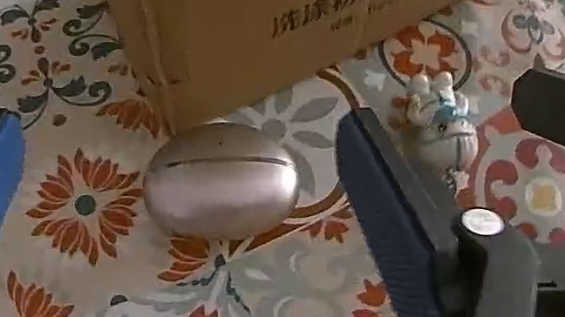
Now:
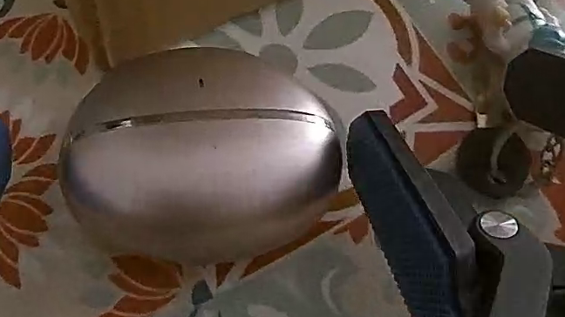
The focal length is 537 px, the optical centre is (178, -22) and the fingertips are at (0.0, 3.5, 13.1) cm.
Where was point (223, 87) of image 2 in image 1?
[233, 145]
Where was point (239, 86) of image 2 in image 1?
[242, 145]
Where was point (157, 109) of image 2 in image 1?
[196, 157]
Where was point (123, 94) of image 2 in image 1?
[178, 149]
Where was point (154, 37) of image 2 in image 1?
[198, 115]
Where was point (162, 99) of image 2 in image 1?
[199, 152]
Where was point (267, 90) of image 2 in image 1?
[258, 147]
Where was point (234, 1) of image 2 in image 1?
[248, 94]
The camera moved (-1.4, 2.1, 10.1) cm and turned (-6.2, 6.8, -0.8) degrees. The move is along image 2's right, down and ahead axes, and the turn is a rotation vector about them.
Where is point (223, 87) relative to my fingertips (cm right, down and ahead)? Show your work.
In image 1: (233, 145)
Lens distortion: small
Corrected for the turn = (233, 145) rotated by (6.2, -6.8, 0.8) degrees = (167, 83)
Disparity in x = 167 − 223 = -56 px
Pixels from centre = 167 − 178 = -11 px
Depth = (focal length × move right − pixels from centre × move ahead) / disparity = (537 × (-1.4) − (-11) × 10.1) / (-56) = (-751.8 − (-111.1)) / (-56) = -640.7 / (-56) = 11.4 cm
Right of the camera = (x − centre x) × depth / focal length = (223 − 178) × 11.4 / 537 = 1.0 cm
Down from the camera = (y − centre y) × depth / focal length = (87 − (-22)) × 11.4 / 537 = 2.3 cm
From the fingertips = (right, down, depth) − fingertips = (1.0, 2.3, 11.4) − (0.0, 3.5, 13.1) = (1.0, -1.2, -1.7) cm
Between the fingers? maybe
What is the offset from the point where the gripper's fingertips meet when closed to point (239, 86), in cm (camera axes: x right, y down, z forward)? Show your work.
In image 1: (242, 145)
Lens distortion: small
Corrected for the turn = (242, 145) rotated by (6.2, -6.8, 0.8) degrees = (175, 83)
Disparity in x = 175 − 239 = -64 px
Pixels from centre = 175 − 178 = -3 px
Depth = (focal length × move right − pixels from centre × move ahead) / disparity = (537 × (-1.4) − (-3) × 10.1) / (-64) = (-751.8 − (-30.3)) / (-64) = -721.5 / (-64) = 11.3 cm
Right of the camera = (x − centre x) × depth / focal length = (239 − 178) × 11.3 / 537 = 1.3 cm
Down from the camera = (y − centre y) × depth / focal length = (86 − (-22)) × 11.3 / 537 = 2.3 cm
From the fingertips = (right, down, depth) − fingertips = (1.3, 2.3, 11.3) − (0.0, 3.5, 13.1) = (1.3, -1.2, -1.8) cm
Between the fingers? maybe
